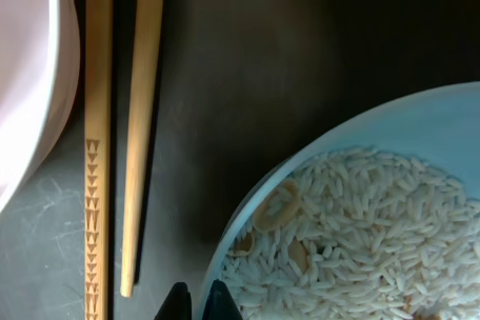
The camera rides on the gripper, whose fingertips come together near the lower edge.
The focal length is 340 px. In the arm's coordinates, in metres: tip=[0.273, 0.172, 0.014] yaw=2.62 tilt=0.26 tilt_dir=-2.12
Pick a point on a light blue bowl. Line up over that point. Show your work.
Light blue bowl: at (460, 125)
Spot straight below the gripper: (193, 274)
Gap right in the picture ≈ 0.075 m
Gap up in the picture ≈ 0.052 m
Picture right, in the arm's axes = (cos(yaw), sin(yaw)) = (cos(2.62), sin(2.62)) = (-0.867, 0.498)
Picture up, in the arm's axes = (-sin(yaw), cos(yaw)) = (-0.498, -0.867)
Move = gap right · picture right + gap up · picture up = 0.075 · (-0.867, 0.498) + 0.052 · (-0.498, -0.867) = (-0.091, -0.008) m
New position = tip + move = (0.273, 0.172) + (-0.091, -0.008) = (0.182, 0.164) m
Distance to move = √((-0.091)² + (-0.008)²) = 0.091 m
Lined up before moving (within 0.02 m)? 0.091 ≥ 0.02, so no
